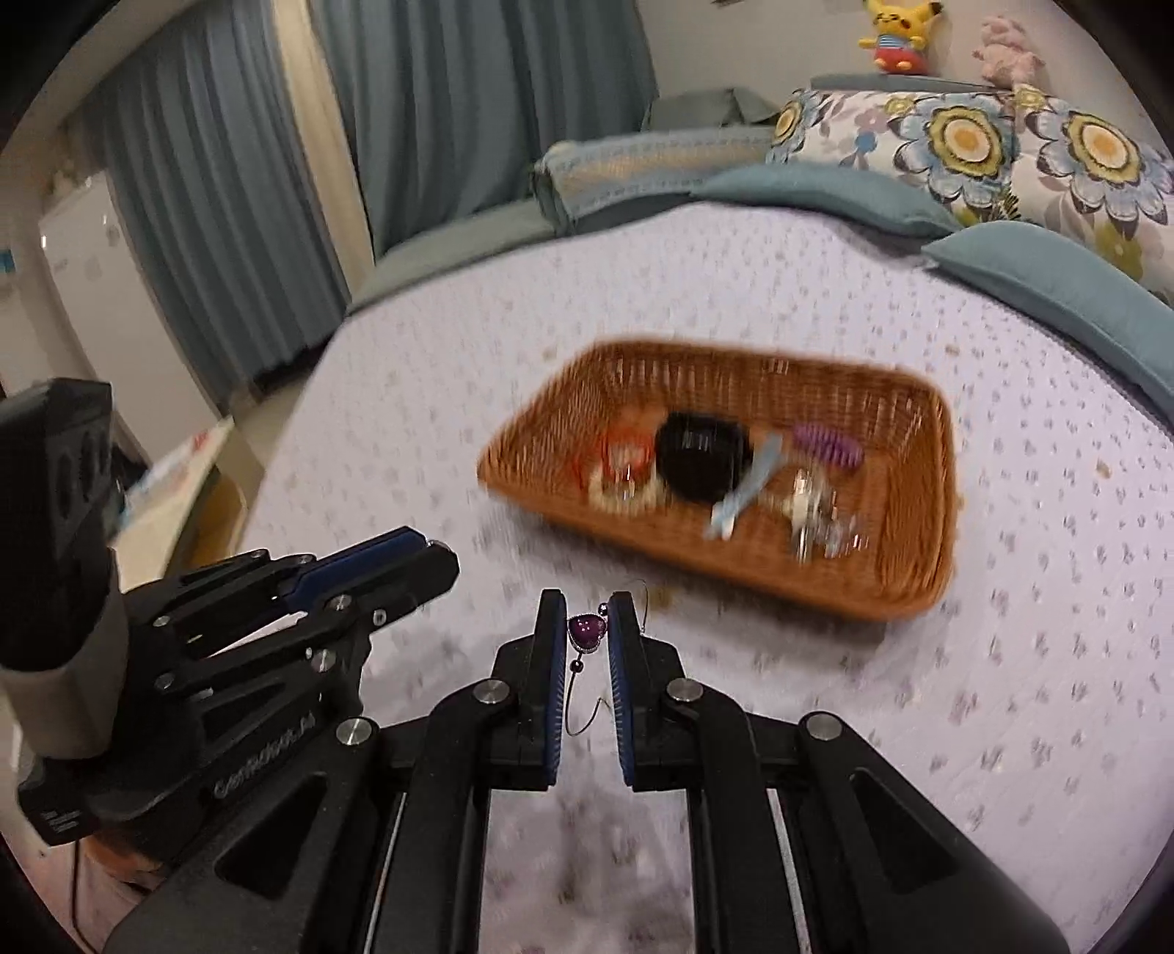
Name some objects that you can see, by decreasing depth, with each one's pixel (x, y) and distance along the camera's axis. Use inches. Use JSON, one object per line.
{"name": "teal pillow", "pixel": [459, 243], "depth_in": 54.0}
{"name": "teal pillow", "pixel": [886, 203], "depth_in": 19.2}
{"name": "purple spiral hair tie", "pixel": [825, 444], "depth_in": 10.4}
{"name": "brown wicker basket", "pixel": [903, 493], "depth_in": 9.0}

